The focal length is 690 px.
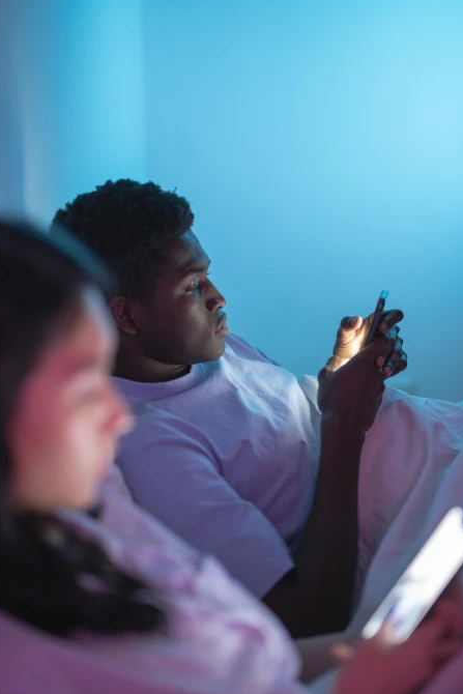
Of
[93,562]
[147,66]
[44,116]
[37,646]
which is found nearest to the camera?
[37,646]

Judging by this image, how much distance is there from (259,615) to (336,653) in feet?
0.53

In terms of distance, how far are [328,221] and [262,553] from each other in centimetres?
143

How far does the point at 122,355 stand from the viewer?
1.11m

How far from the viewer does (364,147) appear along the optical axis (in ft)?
6.78

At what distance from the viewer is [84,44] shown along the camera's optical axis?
1558mm

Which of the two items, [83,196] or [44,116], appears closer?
[83,196]

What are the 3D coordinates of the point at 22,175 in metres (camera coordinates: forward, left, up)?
(1.30, 0.40, 0.33)

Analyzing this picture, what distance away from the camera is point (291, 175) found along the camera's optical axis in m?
2.06

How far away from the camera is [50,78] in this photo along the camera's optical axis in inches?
55.2

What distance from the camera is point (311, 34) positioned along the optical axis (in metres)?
1.98

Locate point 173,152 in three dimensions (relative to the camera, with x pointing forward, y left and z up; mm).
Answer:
(1997, 169, 568)

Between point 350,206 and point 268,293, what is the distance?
367 mm

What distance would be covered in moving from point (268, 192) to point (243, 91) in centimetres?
30

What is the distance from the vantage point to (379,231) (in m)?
2.11

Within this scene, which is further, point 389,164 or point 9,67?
point 389,164

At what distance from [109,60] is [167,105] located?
28cm

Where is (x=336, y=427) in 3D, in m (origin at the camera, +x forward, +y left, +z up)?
(1.00, -0.15, -0.12)

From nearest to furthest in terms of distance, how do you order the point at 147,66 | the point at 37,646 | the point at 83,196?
the point at 37,646 → the point at 83,196 → the point at 147,66

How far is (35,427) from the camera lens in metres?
0.45

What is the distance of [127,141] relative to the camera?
1.86 metres

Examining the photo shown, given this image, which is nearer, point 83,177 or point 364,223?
point 83,177

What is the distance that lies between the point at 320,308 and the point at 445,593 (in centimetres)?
149
